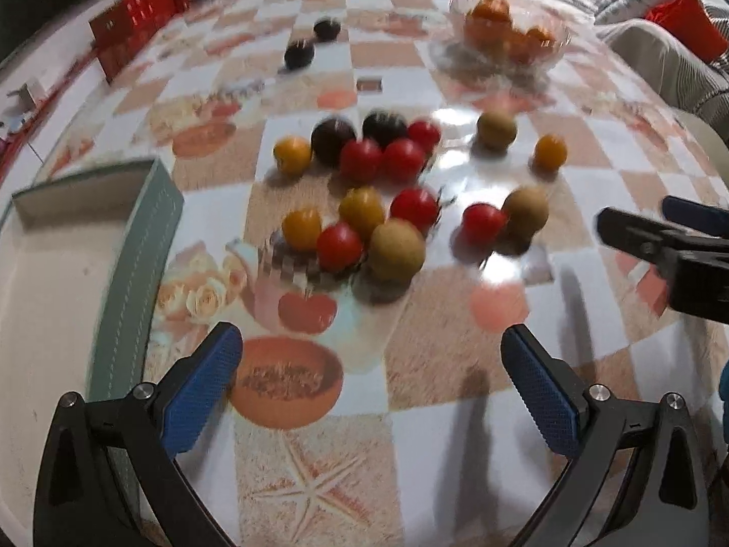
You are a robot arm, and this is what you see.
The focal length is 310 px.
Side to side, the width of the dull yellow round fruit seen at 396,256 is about 24 mm.
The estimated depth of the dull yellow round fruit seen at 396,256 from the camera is 127 mm.
